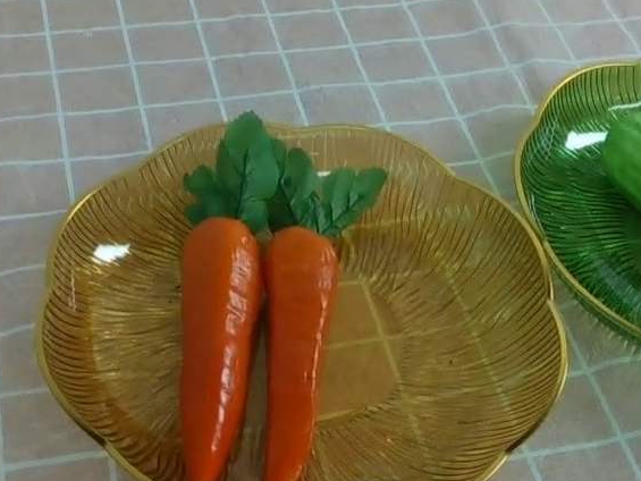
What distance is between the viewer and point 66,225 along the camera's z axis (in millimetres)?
506

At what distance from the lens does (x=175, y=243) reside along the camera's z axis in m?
0.548

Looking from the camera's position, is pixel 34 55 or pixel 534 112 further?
pixel 34 55

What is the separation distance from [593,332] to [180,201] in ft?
0.754

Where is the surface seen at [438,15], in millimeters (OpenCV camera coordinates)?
(80, -153, 712)

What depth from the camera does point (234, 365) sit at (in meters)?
0.467

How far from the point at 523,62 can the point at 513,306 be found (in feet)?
0.744

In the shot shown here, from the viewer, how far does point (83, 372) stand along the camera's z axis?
0.475m

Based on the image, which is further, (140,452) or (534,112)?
(534,112)

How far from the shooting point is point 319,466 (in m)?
0.466

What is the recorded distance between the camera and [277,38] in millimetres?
681

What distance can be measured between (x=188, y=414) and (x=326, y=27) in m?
0.329

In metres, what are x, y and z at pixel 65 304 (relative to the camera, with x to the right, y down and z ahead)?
(-0.122, 0.031, 0.490)

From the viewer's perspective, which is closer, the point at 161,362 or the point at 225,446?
the point at 225,446

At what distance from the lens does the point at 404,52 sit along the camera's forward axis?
2.239 ft

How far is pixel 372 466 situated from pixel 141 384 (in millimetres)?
118

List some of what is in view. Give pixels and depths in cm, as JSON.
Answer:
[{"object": "amber plate", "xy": [446, 339], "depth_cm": 52.3}]

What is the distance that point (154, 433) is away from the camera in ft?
1.534
